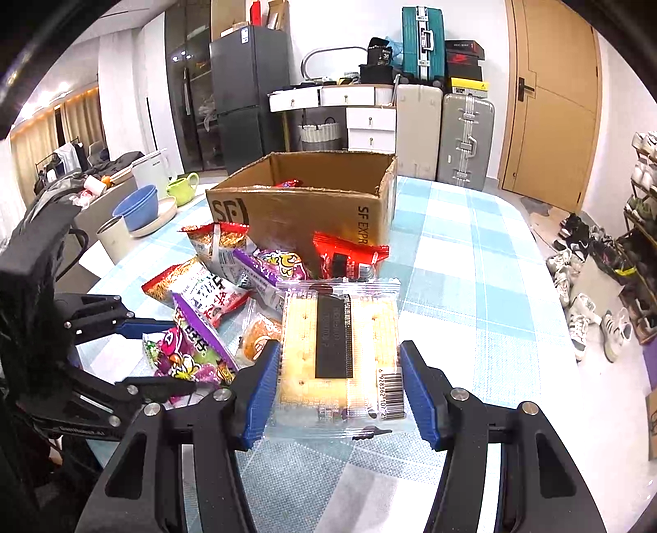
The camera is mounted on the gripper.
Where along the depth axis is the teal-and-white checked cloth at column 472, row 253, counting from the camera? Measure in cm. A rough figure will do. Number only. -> 36
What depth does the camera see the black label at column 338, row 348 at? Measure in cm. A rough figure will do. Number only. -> 12
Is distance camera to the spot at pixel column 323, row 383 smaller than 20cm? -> Yep.
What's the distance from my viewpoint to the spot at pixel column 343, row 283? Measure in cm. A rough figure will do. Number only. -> 13
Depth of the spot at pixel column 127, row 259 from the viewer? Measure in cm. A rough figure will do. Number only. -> 40
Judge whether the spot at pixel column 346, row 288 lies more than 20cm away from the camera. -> Nope.
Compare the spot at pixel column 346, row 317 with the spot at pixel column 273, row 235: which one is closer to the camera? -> spot at pixel column 346, row 317
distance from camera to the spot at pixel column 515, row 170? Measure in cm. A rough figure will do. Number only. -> 224
